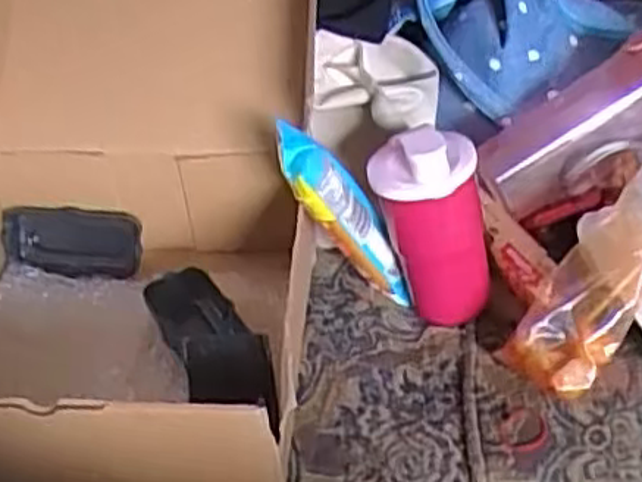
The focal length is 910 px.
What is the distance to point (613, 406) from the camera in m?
0.60

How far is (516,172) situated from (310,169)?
0.23 m

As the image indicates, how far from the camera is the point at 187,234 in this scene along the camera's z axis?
2.447ft

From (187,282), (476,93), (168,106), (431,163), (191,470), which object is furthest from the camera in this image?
(168,106)

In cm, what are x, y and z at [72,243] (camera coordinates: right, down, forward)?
(-20.2, 0.2, 73.8)

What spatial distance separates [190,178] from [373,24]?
0.830 feet

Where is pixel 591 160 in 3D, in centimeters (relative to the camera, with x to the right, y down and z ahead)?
(21.6, -6.4, 72.6)

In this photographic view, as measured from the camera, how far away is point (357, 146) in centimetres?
75.2

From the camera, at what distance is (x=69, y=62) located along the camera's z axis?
36.46 inches

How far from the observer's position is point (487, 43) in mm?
862

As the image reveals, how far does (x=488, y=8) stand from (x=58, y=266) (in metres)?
0.44

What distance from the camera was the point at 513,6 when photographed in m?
0.80

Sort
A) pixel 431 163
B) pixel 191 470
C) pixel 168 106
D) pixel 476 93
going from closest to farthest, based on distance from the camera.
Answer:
pixel 191 470 < pixel 431 163 < pixel 476 93 < pixel 168 106

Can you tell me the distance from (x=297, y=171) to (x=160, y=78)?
349 millimetres

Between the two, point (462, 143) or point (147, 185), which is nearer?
point (462, 143)

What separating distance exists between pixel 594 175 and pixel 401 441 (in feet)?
0.92

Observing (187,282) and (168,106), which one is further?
(168,106)

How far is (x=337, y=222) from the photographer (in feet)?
2.09

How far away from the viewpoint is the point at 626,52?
754 millimetres

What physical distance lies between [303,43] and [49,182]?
232 millimetres

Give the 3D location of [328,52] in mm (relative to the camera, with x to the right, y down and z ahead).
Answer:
(6, -155, 748)

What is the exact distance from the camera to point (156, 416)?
498 millimetres
